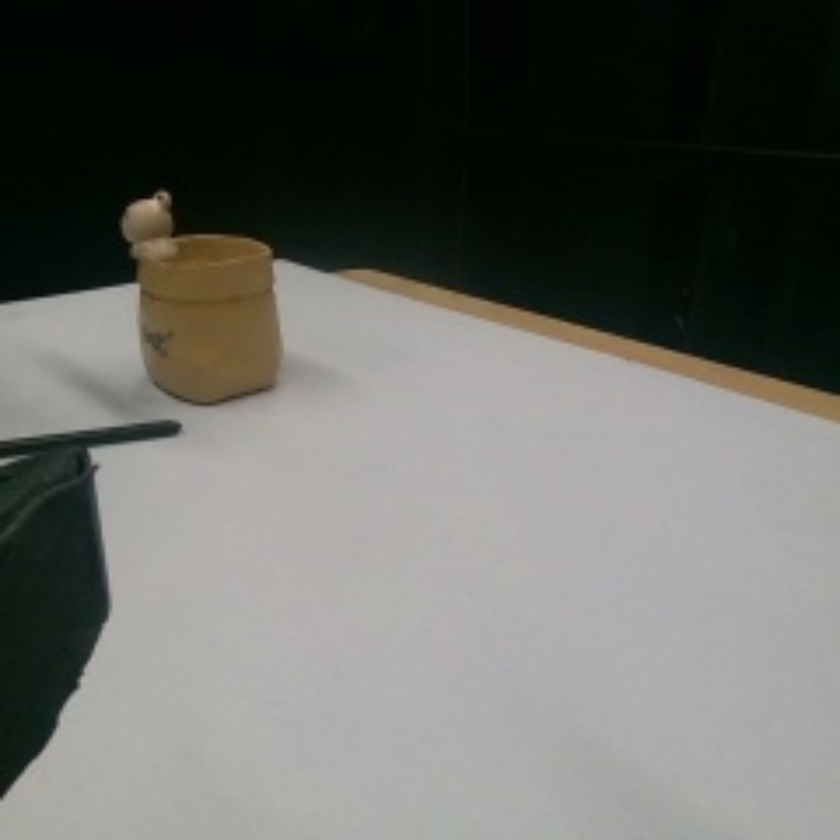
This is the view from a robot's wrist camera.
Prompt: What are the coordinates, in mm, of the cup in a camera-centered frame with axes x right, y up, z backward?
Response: [-100, 63, -389]

